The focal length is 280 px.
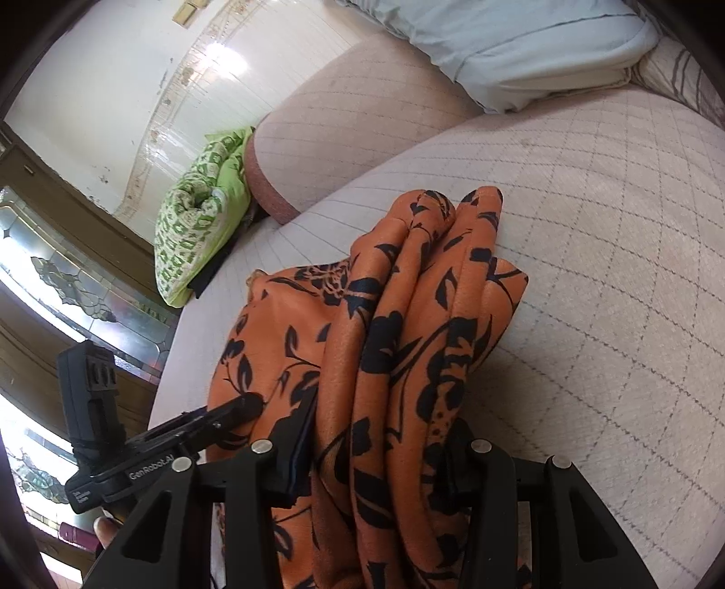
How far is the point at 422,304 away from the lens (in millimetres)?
96

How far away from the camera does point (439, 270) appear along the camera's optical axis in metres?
0.104

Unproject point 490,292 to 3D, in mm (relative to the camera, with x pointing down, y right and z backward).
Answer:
(-10, 47, -99)

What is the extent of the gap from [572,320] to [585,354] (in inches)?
0.90

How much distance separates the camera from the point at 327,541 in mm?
76

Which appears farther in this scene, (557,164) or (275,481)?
(557,164)

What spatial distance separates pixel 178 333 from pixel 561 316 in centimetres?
94.5

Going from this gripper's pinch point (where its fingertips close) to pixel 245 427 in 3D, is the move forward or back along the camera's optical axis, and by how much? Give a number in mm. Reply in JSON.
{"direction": "forward", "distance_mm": 40}

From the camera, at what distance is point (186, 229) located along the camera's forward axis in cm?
48.3

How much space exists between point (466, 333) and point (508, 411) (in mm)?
80

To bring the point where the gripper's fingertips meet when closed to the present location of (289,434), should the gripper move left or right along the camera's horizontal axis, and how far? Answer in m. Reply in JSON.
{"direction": "left", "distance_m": 0.027}

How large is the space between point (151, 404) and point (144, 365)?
0.573 feet

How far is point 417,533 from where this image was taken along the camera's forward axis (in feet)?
0.221

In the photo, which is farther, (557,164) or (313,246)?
(313,246)

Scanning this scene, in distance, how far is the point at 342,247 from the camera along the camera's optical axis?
32.9 centimetres

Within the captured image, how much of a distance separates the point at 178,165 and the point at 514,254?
1.145 meters

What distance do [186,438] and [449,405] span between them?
0.476 ft

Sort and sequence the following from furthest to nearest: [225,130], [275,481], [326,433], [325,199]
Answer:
[225,130] → [325,199] → [326,433] → [275,481]

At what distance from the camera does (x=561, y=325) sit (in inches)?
5.33

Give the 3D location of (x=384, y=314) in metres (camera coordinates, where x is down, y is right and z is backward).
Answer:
(-0.001, 0.006, -0.094)

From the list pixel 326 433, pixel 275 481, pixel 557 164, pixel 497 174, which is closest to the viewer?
pixel 275 481

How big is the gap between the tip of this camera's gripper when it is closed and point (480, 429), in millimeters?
69

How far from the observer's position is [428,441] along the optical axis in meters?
0.080

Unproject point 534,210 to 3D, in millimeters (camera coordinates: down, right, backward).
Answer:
(-85, 133, -181)

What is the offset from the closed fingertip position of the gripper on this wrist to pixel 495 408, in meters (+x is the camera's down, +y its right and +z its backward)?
(0.015, 0.072, -0.011)

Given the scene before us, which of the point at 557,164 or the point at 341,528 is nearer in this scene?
the point at 341,528

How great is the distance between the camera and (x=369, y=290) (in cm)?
9.7
